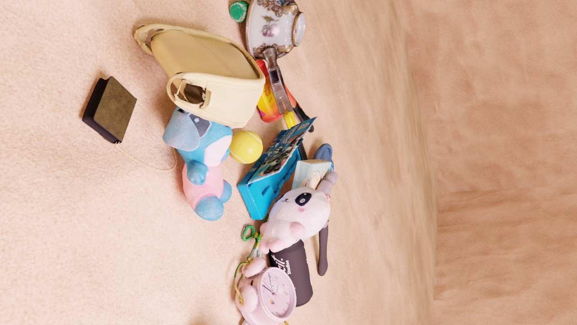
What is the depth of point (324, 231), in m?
1.036
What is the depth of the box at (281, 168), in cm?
90.0
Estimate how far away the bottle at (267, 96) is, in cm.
90.9
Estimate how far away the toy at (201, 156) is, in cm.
68.4
